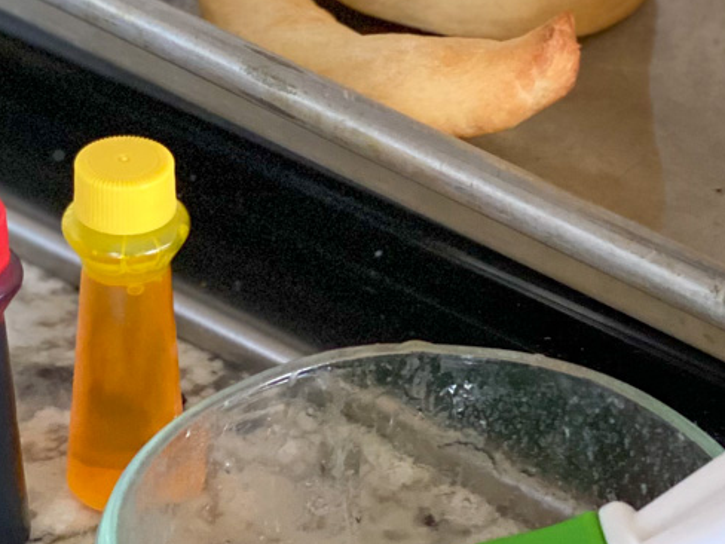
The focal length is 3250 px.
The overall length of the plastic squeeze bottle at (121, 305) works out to 61 millimeters.
